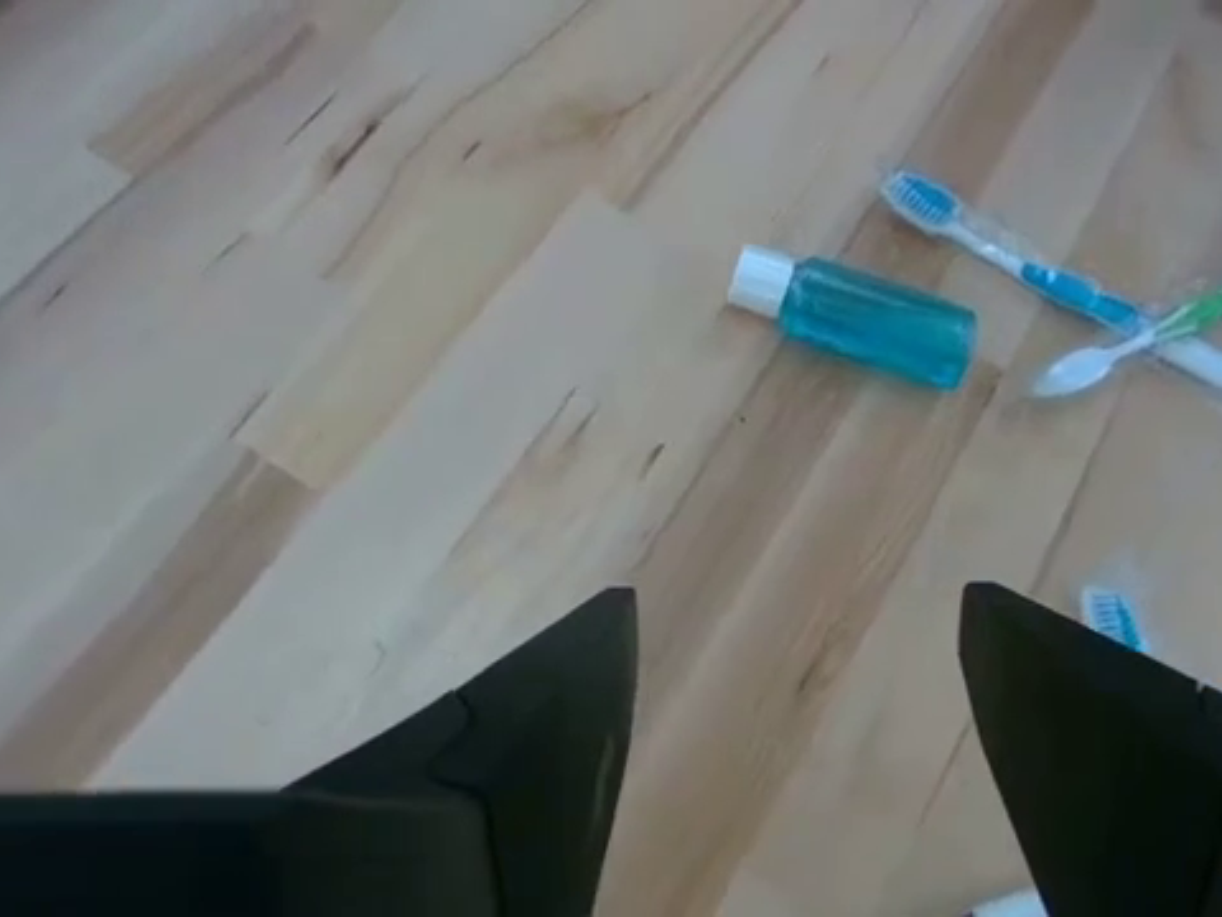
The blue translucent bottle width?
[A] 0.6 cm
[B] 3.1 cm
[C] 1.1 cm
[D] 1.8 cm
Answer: [B] 3.1 cm
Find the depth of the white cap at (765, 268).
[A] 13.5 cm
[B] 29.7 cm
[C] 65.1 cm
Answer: [B] 29.7 cm
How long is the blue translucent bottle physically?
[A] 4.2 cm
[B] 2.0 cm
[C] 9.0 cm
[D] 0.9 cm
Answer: [C] 9.0 cm
